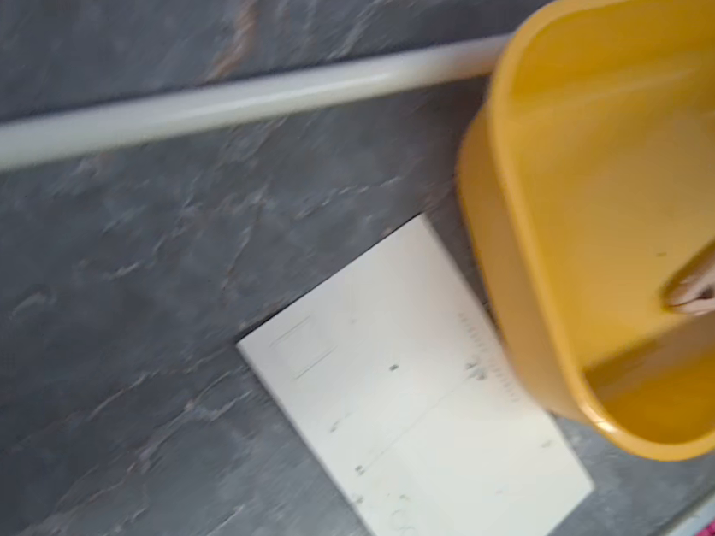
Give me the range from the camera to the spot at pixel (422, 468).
Maybe 23 centimeters.
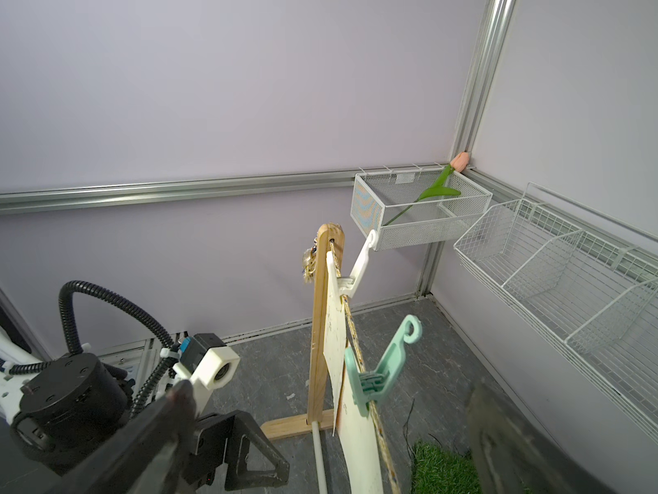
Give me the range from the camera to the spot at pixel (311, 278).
Maybe 34 centimeters.
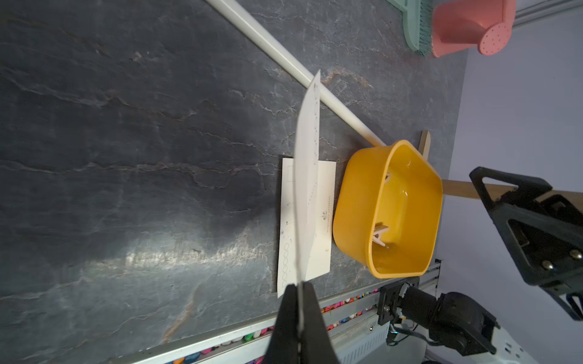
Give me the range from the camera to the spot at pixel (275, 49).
Maybe 19 centimeters.
